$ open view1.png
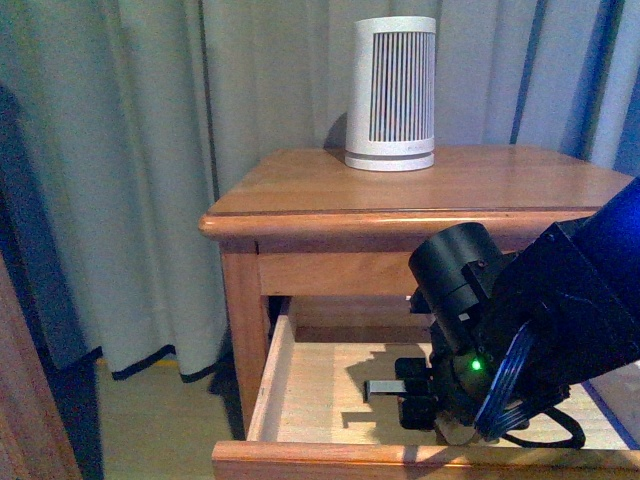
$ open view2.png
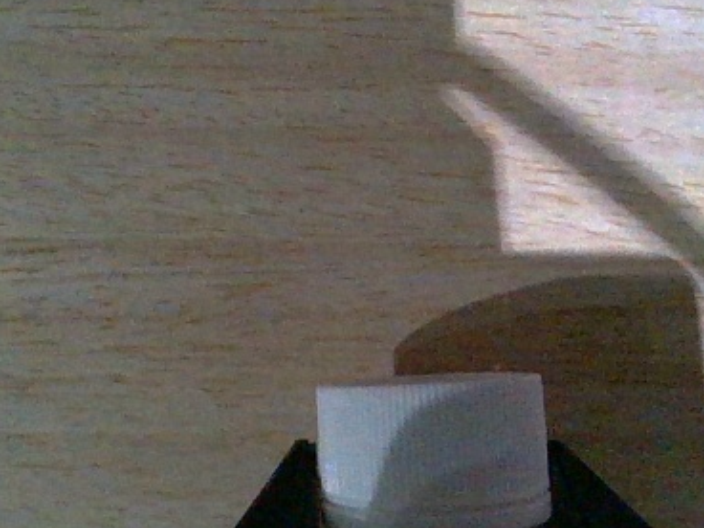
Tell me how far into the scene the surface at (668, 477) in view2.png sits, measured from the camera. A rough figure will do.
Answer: About 4 inches from the camera.
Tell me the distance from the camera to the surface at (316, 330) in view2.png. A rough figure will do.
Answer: 4 inches or so.
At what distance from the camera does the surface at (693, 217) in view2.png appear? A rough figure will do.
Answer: Roughly 4 inches.
